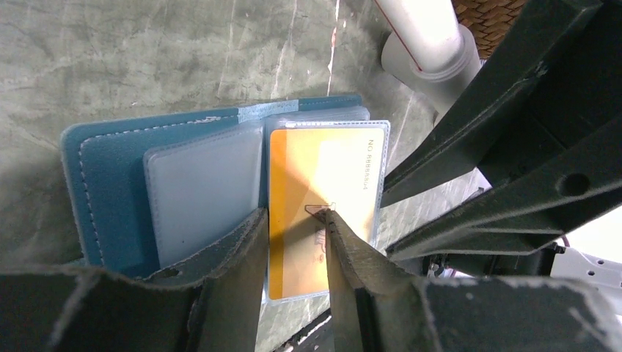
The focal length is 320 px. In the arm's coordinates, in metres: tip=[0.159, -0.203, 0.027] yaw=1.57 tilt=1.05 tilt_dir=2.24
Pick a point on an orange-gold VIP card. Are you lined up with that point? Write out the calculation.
Orange-gold VIP card: at (327, 157)
Going straight down, the gripper lands at: (297, 215)
Error right in the image ≈ 0.009 m
Error up in the image ≈ 0.027 m
Image right, in the arm's axes = (cos(yaw), sin(yaw)) = (cos(1.57), sin(1.57)) = (0.001, 1.000)
Image up, in the arm's axes = (-sin(yaw), cos(yaw)) = (-1.000, 0.001)
Move = error right × image right + error up × image up = 0.009 × (0.001, 1.000) + 0.027 × (-1.000, 0.001) = (-0.027, 0.009) m
New position = tip + move = (0.159, -0.203) + (-0.027, 0.009) = (0.132, -0.194) m
Distance to move = √((-0.027)² + 0.009²) = 0.028 m
Lined up (within 0.02 m)? 0.028 ≥ 0.02, so no
